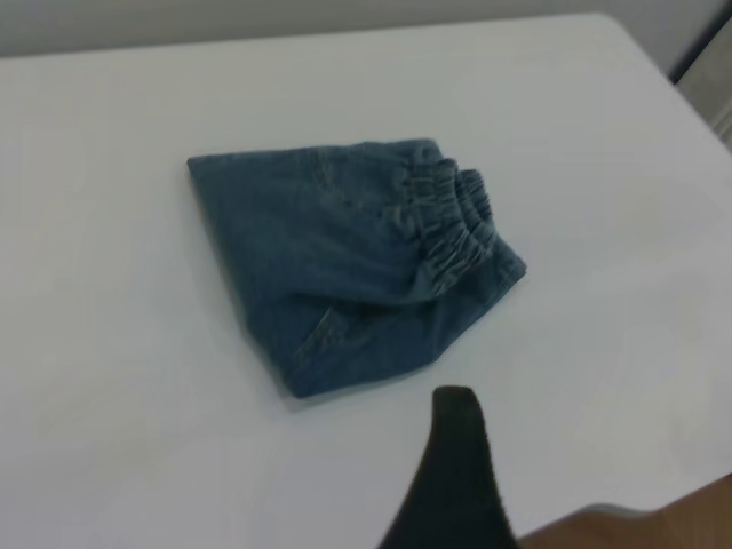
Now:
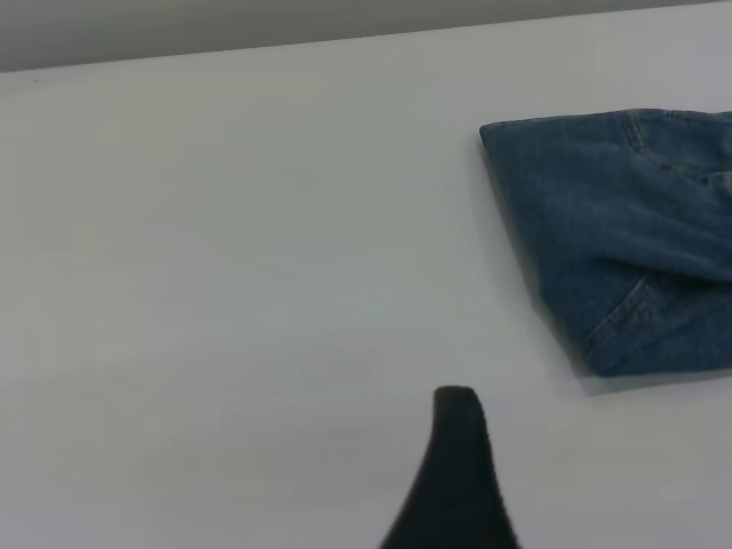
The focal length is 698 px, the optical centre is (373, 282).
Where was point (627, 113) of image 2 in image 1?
[317, 151]
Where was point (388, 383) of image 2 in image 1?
[102, 430]
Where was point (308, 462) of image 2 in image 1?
[22, 522]
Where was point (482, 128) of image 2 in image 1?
[189, 161]
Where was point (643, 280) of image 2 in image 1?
[330, 309]
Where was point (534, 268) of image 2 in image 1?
[240, 301]
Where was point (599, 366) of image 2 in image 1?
[297, 389]
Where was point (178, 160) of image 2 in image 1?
out of view
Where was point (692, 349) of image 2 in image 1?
[370, 364]
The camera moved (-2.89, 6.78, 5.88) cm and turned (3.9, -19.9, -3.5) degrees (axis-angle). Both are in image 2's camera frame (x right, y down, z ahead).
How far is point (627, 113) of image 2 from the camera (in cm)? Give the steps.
Match in image 1: (317, 151)
Lens distortion: small
Corrected for the turn = (317, 151) rotated by (-3.9, 19.9, 3.5) degrees = (570, 201)
Disparity in y = 201 - 113 = 88 px
Pixels from centre = 201 - 282 = -81 px
Depth = (focal length * move down - pixels from centre * move ahead) / disparity = (698 * 6.78 - (-81) * 5.88) / 88 = (4732.44 - (-476.28)) / 88 = 5208.72 / 88 = 59.2 cm
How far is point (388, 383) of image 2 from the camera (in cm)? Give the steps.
Match in image 1: (102, 430)
Lens distortion: small
Corrected for the turn = (102, 430) rotated by (-3.9, 19.9, 3.5) degrees = (346, 460)
Disparity in y = 460 - 383 = 77 px
Pixels from centre = 460 - 282 = 178 px
Depth = (focal length * move down - pixels from centre * move ahead) / disparity = (698 * 6.78 - 178 * 5.88) / 77 = (4732.44 - 1046.64) / 77 = 3685.8 / 77 = 47.9 cm
